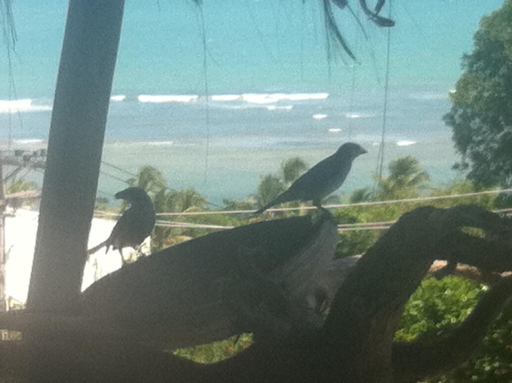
What's the distance from my viewpoint to the black bird at [320, 177]? 2.1 m.
Determine whether the black bird at [320, 177] is wider than 0.1 m. (Y/N) N.
what is distance of the hanging string at [205, 88] to the camera 2.2 m.
